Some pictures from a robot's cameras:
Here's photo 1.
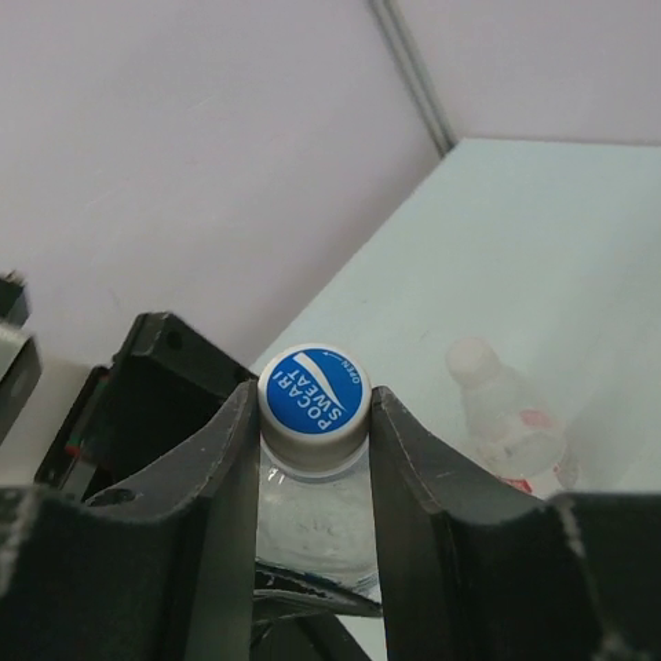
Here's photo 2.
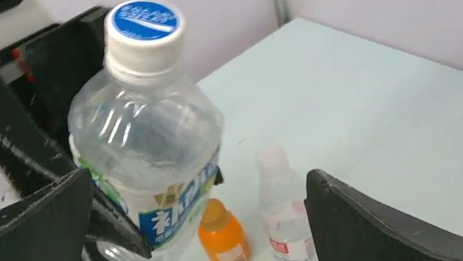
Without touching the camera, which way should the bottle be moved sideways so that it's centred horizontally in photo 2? right
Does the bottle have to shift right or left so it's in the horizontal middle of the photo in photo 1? left
